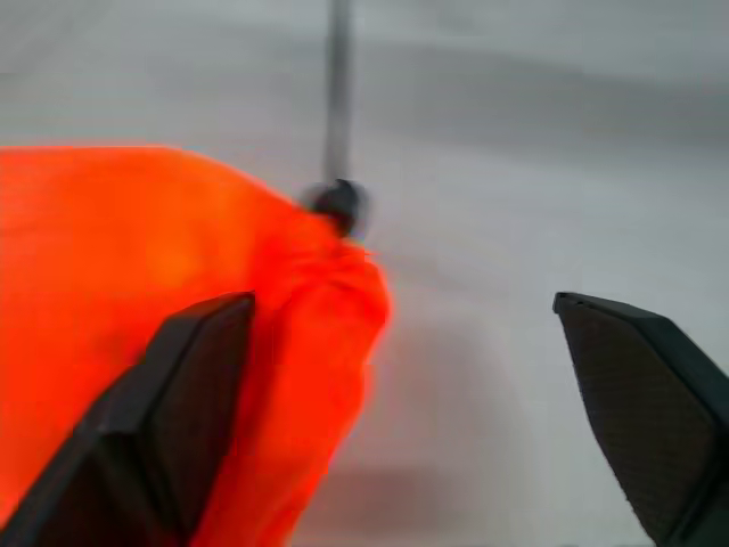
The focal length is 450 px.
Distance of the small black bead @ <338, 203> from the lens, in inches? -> 6.1 inches
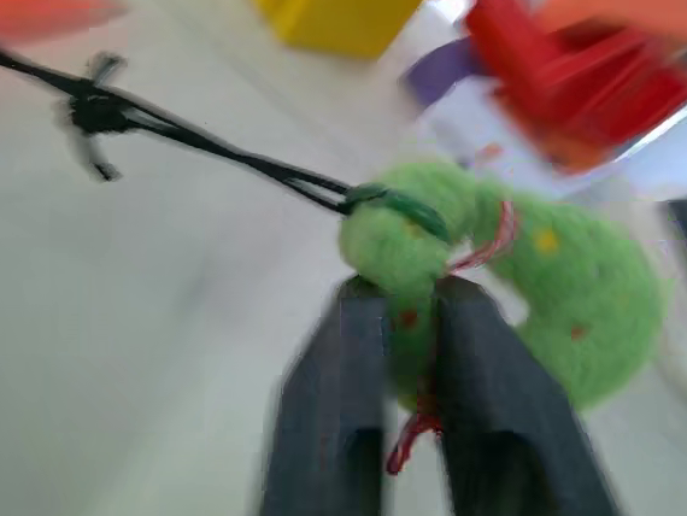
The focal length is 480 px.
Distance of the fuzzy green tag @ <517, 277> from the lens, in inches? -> 4.1 inches
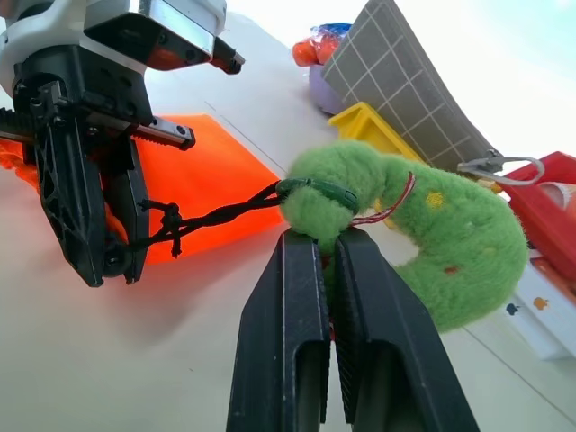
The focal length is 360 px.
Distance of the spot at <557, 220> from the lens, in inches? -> 12.4 inches
